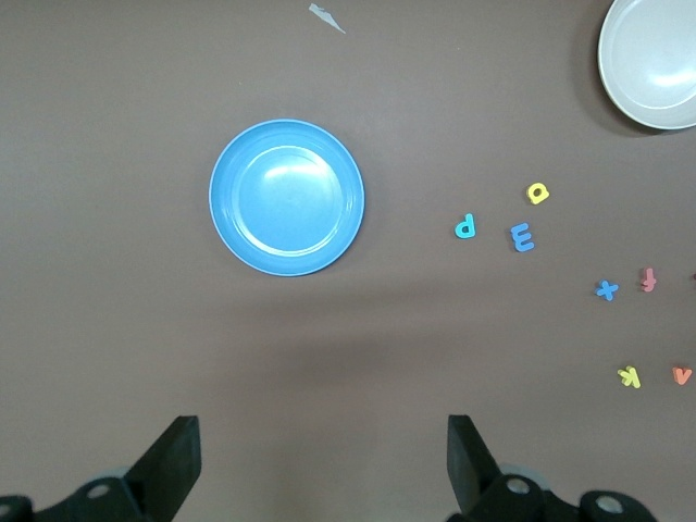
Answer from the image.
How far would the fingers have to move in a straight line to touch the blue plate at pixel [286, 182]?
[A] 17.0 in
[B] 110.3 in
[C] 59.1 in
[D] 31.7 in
A
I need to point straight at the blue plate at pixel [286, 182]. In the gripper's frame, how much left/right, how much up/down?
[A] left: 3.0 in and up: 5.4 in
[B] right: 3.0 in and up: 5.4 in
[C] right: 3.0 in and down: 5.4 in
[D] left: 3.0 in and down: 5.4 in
A
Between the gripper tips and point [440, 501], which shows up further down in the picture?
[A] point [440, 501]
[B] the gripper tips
A
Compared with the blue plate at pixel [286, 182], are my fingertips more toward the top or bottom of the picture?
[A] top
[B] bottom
B
